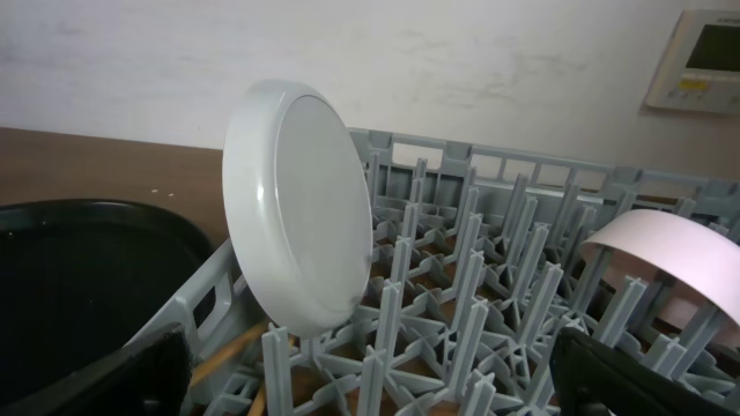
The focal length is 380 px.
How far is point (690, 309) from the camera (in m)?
0.306
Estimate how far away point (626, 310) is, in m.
0.259
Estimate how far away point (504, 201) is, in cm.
45.5
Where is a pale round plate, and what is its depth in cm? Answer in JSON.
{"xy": [296, 201], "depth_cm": 21.7}
